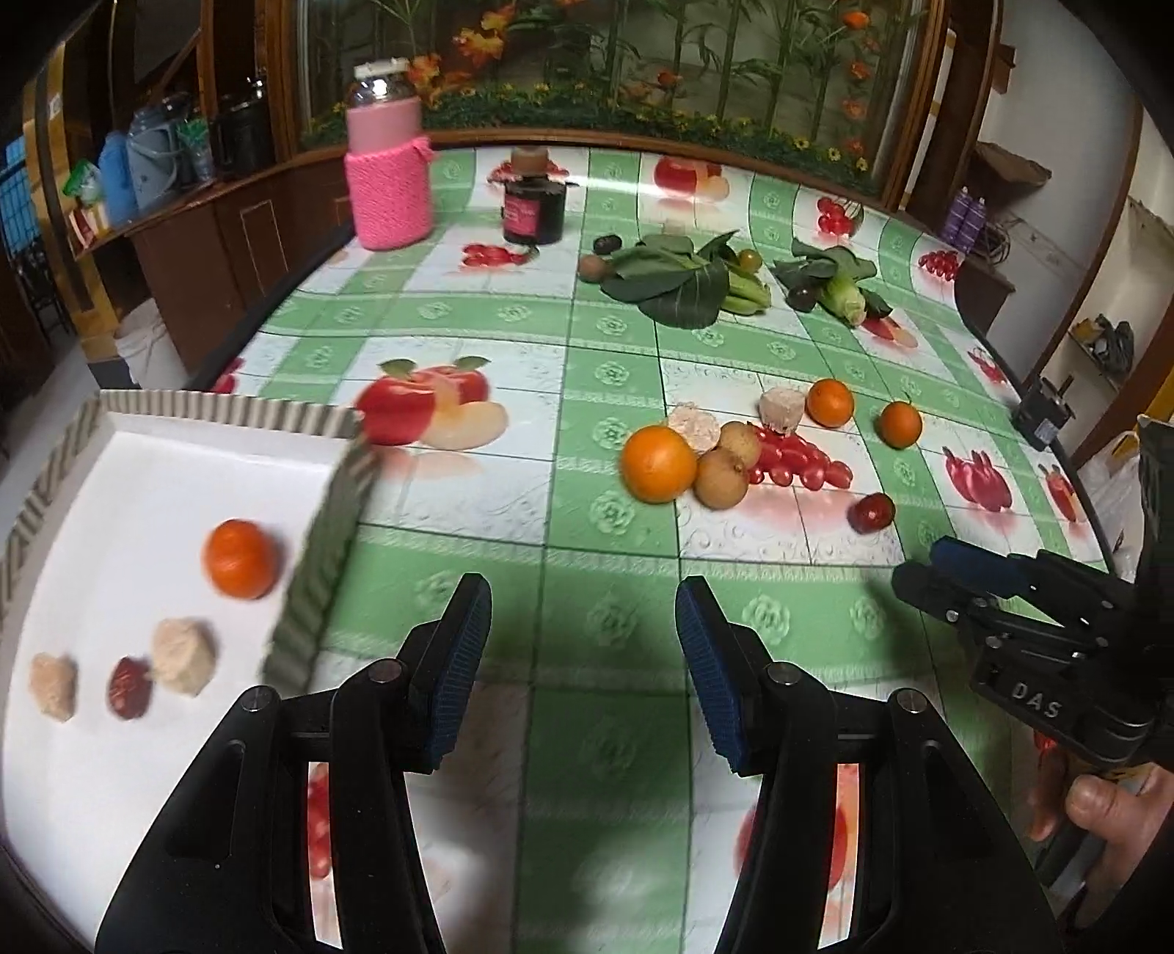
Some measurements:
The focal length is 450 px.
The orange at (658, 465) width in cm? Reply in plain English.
The true width of the orange at (658, 465) is 3.2 cm.

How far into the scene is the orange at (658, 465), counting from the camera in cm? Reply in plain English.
The camera is separated from the orange at (658, 465) by 19.0 cm.

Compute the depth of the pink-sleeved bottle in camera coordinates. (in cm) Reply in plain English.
By my estimate, the pink-sleeved bottle is 28.2 cm from the camera.

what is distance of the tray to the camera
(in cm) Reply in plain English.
The depth of the tray is 18.0 cm.

